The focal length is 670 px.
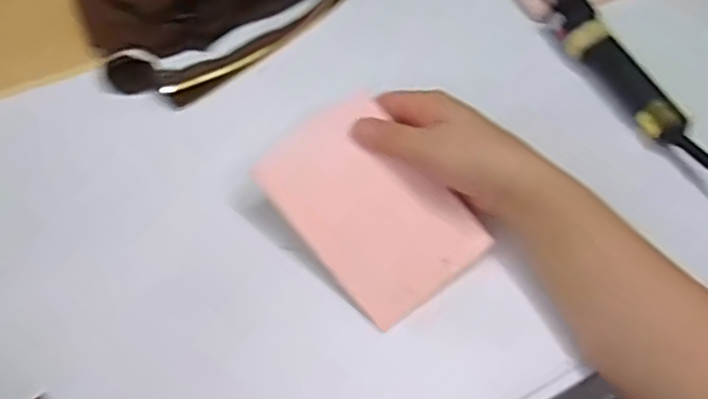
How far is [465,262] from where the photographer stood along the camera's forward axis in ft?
1.537

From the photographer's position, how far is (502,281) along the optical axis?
473 mm

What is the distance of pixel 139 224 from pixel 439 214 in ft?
0.719

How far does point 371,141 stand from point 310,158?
0.046m

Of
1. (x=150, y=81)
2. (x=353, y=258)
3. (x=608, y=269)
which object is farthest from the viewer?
(x=150, y=81)

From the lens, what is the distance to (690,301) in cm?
41.4

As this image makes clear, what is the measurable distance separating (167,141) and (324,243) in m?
0.160

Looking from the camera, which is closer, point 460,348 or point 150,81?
point 460,348

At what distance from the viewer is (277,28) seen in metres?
0.594

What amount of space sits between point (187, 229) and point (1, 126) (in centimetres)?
16.5

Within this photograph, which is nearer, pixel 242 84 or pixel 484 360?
pixel 484 360

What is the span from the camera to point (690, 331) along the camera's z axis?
1.334ft

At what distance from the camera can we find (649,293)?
417 millimetres

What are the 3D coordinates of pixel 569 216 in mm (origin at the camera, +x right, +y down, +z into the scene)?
(141, 11, 434)

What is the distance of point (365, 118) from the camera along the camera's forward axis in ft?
1.563

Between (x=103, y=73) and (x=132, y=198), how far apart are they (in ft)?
0.405

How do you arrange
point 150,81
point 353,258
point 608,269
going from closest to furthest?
point 608,269 < point 353,258 < point 150,81

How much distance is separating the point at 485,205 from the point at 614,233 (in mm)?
85

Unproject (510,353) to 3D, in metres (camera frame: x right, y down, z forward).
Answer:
(0.111, 0.110, 0.473)

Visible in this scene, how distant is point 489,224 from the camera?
0.468 m

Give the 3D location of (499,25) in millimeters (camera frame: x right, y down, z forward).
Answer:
(137, -163, 623)

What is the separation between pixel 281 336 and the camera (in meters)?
0.487

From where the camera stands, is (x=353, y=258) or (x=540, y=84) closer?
(x=353, y=258)
